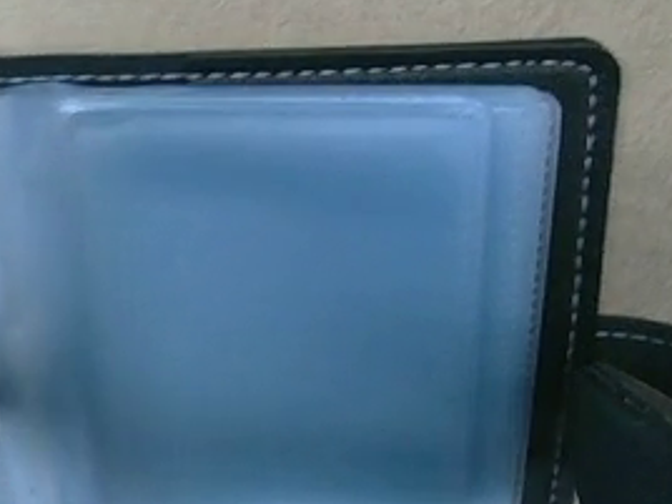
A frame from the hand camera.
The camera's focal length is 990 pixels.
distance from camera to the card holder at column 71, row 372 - 15 cm
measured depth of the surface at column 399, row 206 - 14 cm
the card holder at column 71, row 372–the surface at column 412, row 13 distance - 7 cm
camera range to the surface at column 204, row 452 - 15 cm
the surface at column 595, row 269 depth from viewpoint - 15 cm
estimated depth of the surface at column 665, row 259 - 15 cm
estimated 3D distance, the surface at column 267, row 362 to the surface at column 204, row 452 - 2 cm
